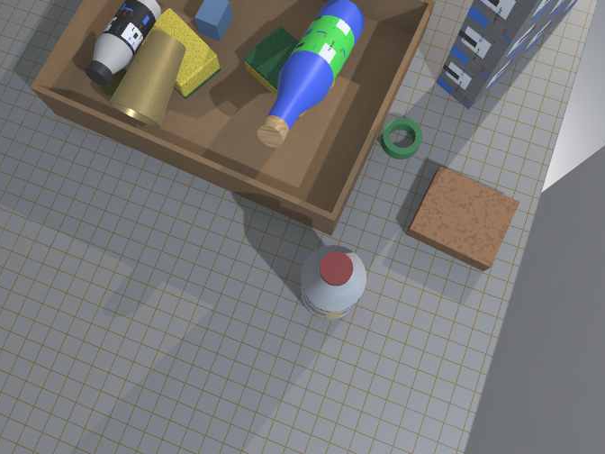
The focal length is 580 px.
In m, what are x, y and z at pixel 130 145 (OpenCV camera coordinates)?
(-0.222, -0.105, 0.737)

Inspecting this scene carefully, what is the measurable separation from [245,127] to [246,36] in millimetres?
132

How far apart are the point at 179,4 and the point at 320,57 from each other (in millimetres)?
256

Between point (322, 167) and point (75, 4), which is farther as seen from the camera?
point (75, 4)

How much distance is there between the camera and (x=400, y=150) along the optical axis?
0.723 m

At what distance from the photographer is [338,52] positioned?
687mm

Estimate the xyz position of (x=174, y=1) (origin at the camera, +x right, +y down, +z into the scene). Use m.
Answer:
(-0.177, -0.311, 0.794)

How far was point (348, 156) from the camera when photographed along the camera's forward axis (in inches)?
29.10

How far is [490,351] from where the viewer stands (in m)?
0.684

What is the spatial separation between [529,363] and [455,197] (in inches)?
23.30

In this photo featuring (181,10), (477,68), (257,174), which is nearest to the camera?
(477,68)

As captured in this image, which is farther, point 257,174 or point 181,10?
point 181,10

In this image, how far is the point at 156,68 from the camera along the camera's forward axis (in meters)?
0.681

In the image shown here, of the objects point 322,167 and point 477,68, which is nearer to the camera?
point 477,68

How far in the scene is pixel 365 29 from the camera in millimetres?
782

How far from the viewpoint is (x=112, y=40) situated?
68.1 centimetres

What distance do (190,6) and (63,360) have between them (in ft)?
1.618

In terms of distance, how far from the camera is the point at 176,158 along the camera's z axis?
69.1cm

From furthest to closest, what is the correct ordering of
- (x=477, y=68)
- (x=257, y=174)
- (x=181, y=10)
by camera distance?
(x=181, y=10), (x=257, y=174), (x=477, y=68)

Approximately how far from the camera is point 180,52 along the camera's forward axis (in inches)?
27.58

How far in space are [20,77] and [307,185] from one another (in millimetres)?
420

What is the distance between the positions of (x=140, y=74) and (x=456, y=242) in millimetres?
418

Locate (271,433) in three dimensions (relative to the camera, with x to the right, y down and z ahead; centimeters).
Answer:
(-3.5, 23.5, 66.2)
